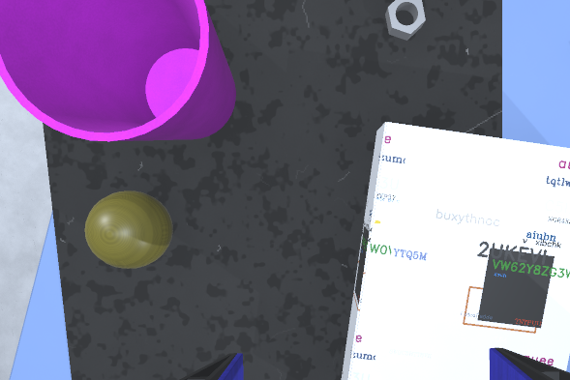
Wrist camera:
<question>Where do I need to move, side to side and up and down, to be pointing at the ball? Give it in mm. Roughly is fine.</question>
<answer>Left: 115 mm, up: 53 mm.</answer>
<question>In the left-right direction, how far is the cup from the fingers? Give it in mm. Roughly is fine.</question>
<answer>Left: 122 mm.</answer>
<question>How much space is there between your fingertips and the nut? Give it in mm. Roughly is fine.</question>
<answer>Roughly 194 mm.</answer>
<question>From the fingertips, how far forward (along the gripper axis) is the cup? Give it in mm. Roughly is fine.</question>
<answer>Roughly 42 mm.</answer>
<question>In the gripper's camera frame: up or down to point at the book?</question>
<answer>Up.</answer>
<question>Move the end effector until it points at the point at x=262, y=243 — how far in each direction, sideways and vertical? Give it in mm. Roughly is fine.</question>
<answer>Left: 57 mm, up: 44 mm.</answer>
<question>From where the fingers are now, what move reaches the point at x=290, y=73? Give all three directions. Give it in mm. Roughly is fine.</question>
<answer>Left: 38 mm, up: 143 mm, forward: 77 mm.</answer>
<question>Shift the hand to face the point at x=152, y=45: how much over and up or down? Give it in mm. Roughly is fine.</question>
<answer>Left: 111 mm, up: 151 mm.</answer>
